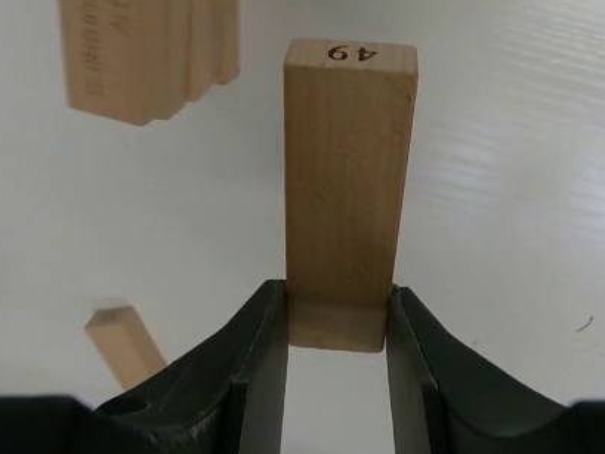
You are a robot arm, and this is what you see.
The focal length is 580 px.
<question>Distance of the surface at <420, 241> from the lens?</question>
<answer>Its depth is about 25.2 cm.</answer>
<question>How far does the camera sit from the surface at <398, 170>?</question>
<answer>It's 11.5 cm away.</answer>
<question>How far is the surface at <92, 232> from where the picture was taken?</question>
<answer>That's 30.3 cm.</answer>
